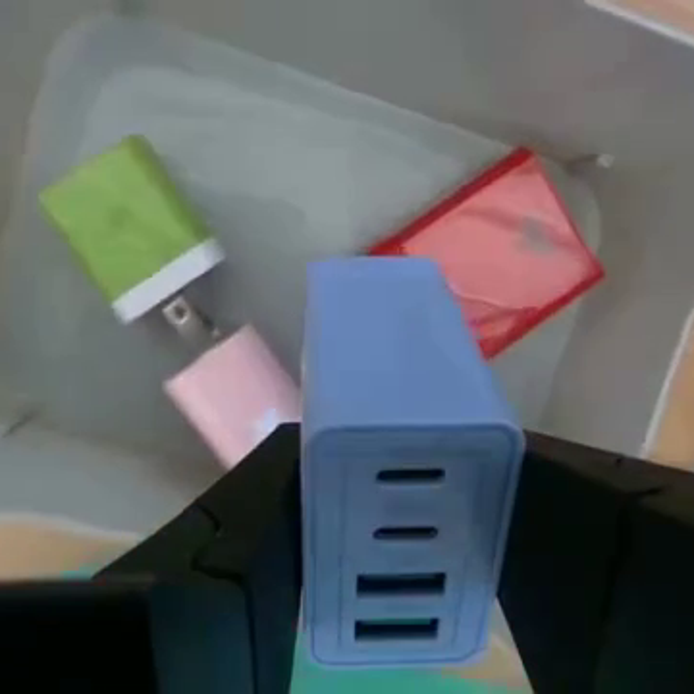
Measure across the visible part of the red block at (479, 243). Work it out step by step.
Real span ≈ 4.5 cm
Edge pixels: (448, 196), (534, 326)
Span in the image = √((534 - 448)² + (326 - 196)²) = 156 px
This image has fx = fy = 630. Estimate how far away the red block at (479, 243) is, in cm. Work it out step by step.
Depth = focal length · real span / span in the image = 630 · 4.5 / 156 = 18.2 cm
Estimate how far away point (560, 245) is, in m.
0.178
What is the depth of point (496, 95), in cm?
16.6
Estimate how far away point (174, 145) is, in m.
0.187
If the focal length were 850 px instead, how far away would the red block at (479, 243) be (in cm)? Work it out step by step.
Depth = focal length · real span / span in the image = 850 · 4.5 / 156 = 24.5 cm
